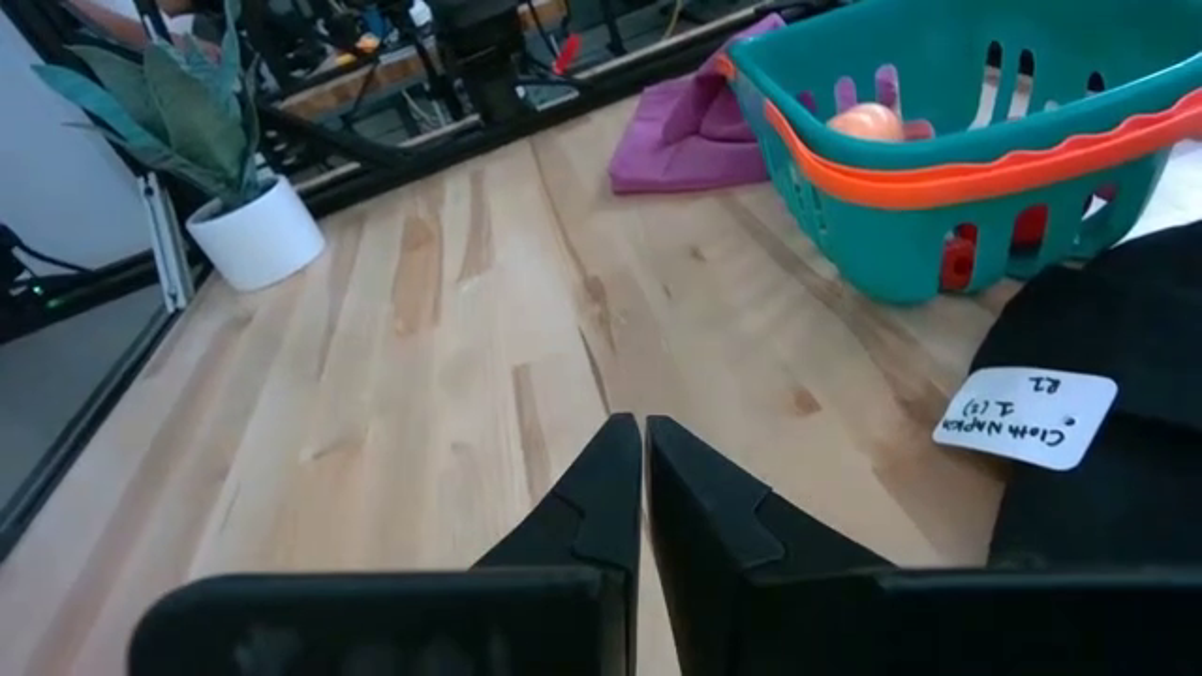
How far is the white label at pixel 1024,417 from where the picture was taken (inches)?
7.9 in

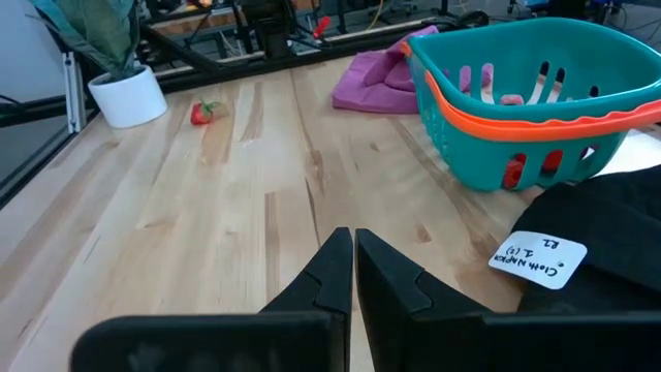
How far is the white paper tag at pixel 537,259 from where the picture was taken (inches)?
8.2 in

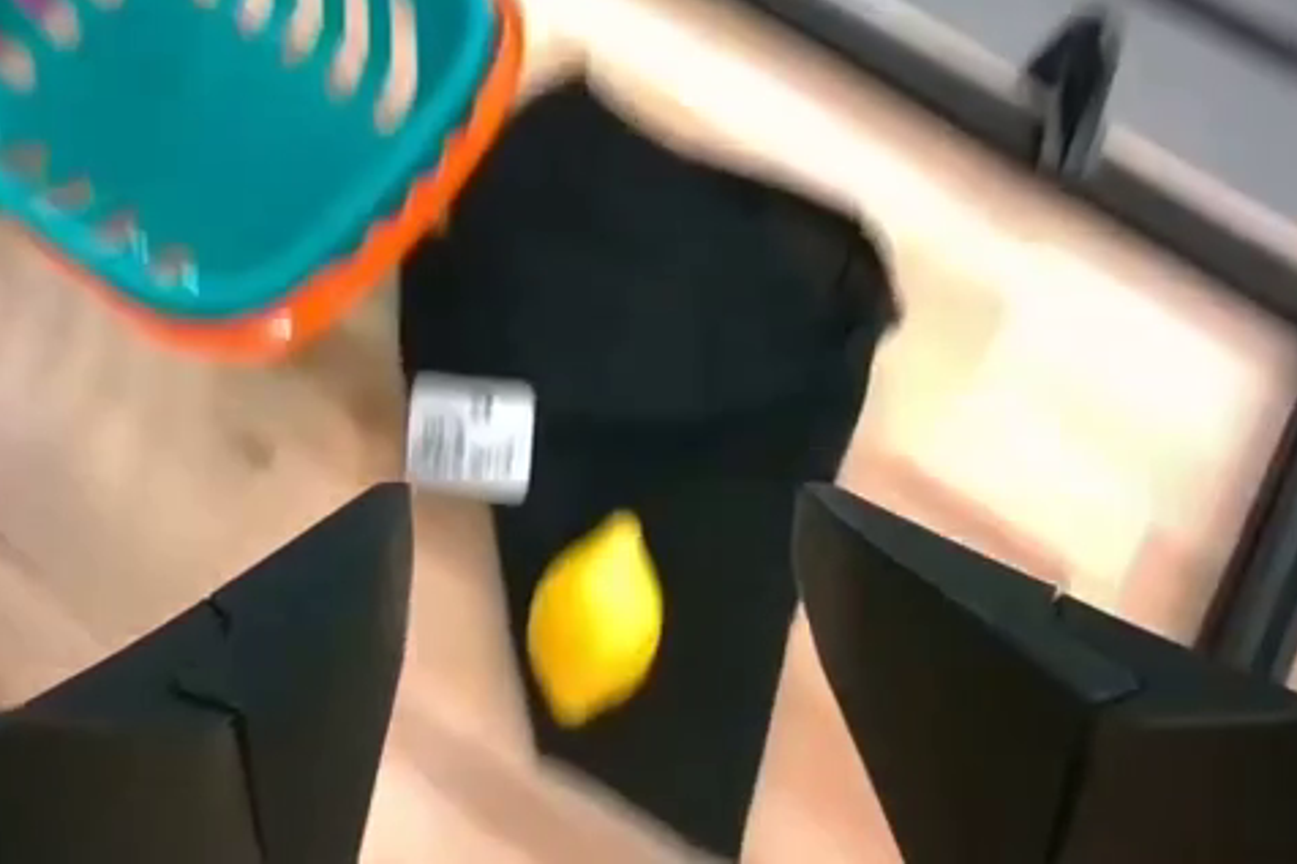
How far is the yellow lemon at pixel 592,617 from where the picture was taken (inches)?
12.0 in

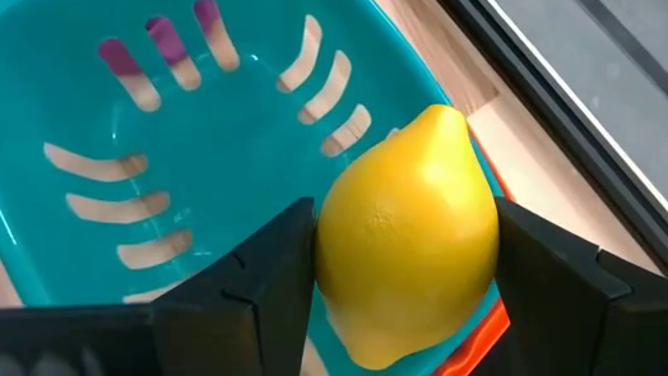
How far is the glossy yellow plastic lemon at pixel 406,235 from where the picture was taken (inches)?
3.3 in

